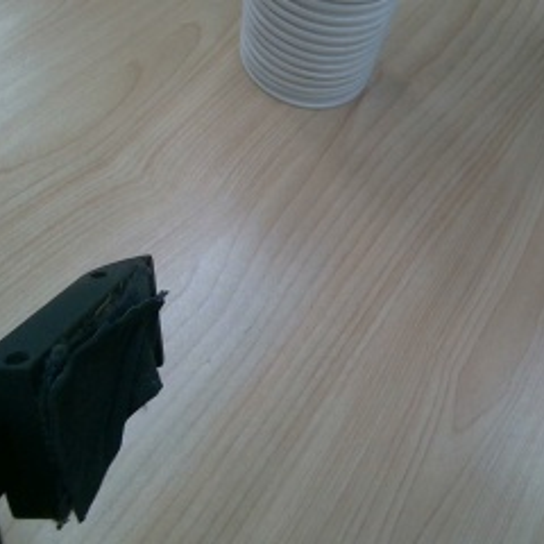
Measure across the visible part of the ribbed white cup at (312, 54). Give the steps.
Real size: about 6.9 cm
Edges: (241, 54), (377, 54)
Size in the image = 377 - 241 = 136 px
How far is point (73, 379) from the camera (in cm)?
6.9
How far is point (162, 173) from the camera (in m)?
0.225
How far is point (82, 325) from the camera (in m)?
0.073
